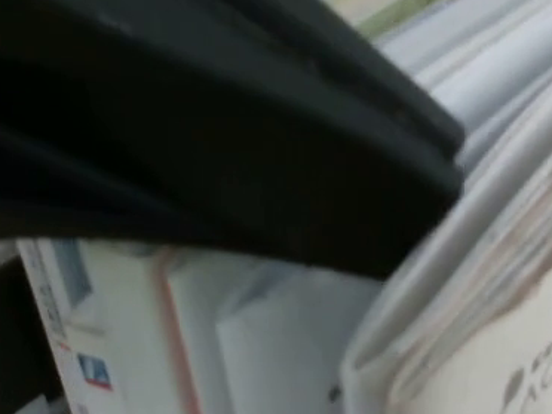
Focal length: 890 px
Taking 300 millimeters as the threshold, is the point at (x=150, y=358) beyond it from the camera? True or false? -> false
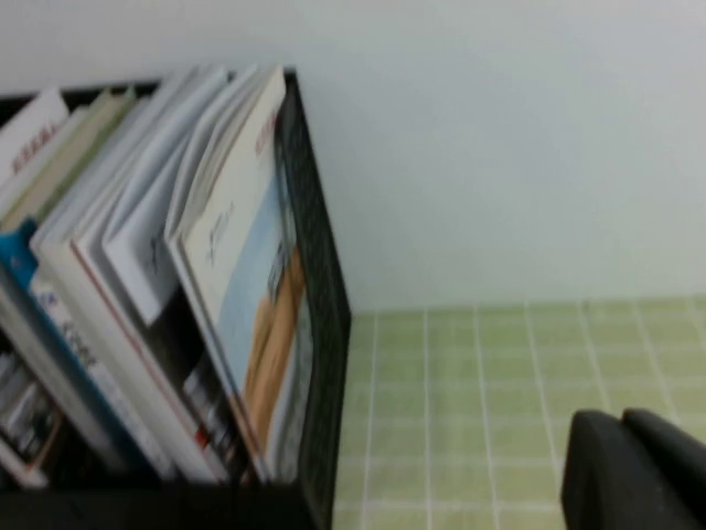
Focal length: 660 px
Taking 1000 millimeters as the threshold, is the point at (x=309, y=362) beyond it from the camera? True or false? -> false
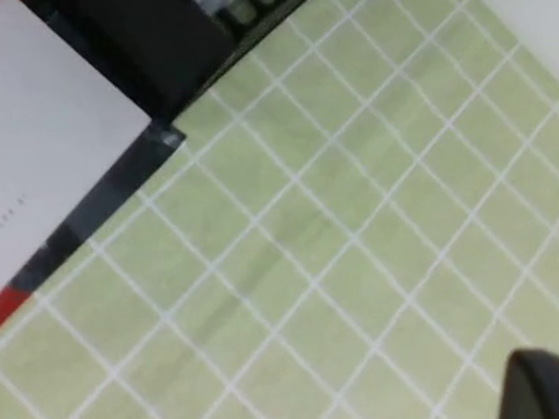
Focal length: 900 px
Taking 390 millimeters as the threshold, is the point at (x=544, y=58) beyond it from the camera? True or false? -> true
